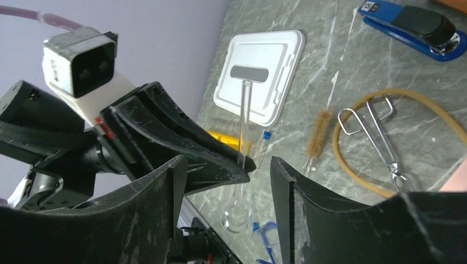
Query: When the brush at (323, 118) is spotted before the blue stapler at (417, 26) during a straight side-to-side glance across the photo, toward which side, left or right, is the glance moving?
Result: right
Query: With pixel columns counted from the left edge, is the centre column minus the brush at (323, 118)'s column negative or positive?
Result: negative
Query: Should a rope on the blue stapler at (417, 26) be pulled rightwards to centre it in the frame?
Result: no
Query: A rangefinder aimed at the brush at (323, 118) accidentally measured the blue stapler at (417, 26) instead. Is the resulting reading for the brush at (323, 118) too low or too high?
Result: too low
